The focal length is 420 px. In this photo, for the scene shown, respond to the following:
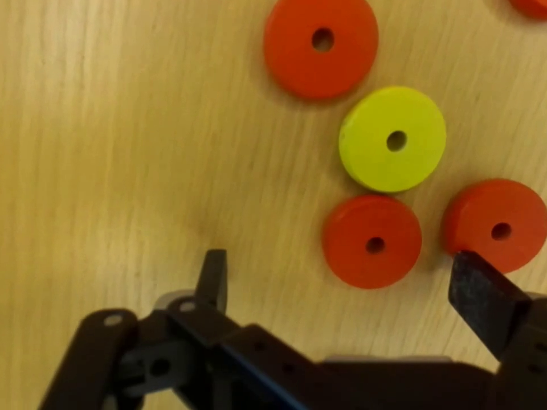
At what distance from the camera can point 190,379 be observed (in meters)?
0.115

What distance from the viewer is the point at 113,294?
16.3 cm

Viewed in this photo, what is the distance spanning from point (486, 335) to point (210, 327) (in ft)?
0.298

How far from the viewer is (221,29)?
13.8cm

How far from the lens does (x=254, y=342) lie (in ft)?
0.303

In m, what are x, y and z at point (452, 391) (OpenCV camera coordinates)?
(0.037, 0.039, 0.088)

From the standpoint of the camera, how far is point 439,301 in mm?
178

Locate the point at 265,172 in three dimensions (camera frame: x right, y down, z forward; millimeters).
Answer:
(-3, -12, 154)

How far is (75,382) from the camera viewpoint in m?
0.085

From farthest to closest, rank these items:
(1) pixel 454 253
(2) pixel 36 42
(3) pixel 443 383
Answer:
(1) pixel 454 253 > (2) pixel 36 42 > (3) pixel 443 383

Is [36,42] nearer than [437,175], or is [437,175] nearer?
[36,42]

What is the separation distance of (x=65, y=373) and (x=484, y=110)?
6.11 inches

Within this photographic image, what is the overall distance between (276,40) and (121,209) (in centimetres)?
8.1

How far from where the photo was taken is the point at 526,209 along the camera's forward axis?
0.156m

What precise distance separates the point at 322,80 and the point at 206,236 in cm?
7.1

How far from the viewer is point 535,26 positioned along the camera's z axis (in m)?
0.148

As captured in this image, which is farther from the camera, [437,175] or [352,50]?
[437,175]

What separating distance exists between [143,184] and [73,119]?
0.032 metres

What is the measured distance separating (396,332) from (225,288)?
0.082 meters

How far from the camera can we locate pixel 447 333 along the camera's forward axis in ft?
0.601

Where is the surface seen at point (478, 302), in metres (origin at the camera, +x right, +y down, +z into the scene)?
(0.068, 0.033, 0.142)

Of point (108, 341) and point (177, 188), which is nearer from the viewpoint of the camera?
point (108, 341)

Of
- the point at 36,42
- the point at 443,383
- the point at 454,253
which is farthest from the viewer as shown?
the point at 454,253
